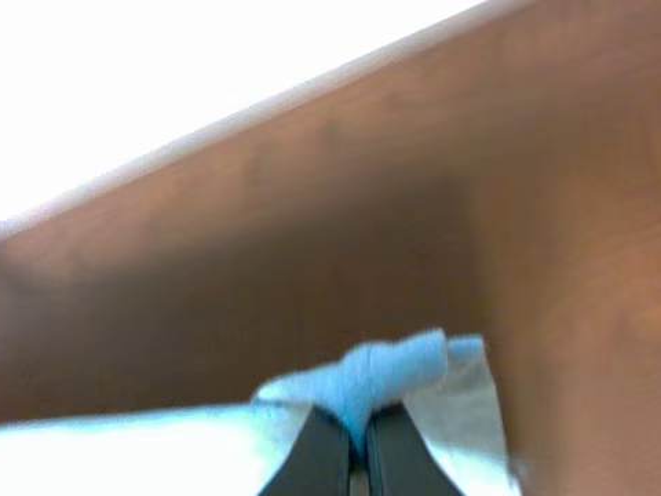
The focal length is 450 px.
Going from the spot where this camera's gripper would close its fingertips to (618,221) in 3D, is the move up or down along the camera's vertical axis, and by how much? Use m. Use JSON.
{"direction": "up", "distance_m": 0.056}

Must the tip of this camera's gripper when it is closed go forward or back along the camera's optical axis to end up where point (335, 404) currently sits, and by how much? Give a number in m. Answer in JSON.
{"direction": "back", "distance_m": 0.017}

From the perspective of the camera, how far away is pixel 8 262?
0.59m

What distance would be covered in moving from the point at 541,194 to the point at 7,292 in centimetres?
62.4

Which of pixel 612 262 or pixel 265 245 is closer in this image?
pixel 612 262

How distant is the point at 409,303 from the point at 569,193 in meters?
0.16

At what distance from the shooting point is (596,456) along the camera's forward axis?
1.010 feet

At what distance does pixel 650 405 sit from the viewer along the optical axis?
30.4 centimetres

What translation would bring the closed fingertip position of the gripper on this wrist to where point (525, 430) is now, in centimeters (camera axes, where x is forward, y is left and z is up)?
(23.4, -14.2, -10.4)

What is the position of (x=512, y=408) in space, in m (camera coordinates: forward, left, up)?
(0.336, -0.141, -0.124)

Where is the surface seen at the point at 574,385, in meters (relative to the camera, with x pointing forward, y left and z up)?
(0.325, -0.184, -0.103)

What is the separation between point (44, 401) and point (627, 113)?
0.65m

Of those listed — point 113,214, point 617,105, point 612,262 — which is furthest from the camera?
point 113,214

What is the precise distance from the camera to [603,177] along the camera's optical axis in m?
0.36

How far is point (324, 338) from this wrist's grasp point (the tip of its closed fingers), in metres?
0.32

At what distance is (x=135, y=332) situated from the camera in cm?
48.5

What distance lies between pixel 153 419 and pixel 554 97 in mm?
485

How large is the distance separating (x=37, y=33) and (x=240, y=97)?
6.64 inches

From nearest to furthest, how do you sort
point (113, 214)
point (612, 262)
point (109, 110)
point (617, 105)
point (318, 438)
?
point (318, 438) → point (612, 262) → point (617, 105) → point (109, 110) → point (113, 214)

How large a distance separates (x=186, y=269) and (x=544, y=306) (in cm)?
35.2

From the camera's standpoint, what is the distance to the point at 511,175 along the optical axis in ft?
1.27

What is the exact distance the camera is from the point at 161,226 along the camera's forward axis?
0.51m

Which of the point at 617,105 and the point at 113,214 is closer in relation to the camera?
the point at 617,105

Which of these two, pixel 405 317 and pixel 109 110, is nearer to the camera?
pixel 405 317

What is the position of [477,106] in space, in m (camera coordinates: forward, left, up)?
(0.417, -0.140, 0.135)

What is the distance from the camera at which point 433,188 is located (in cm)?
41.0

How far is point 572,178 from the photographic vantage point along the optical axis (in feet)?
1.21
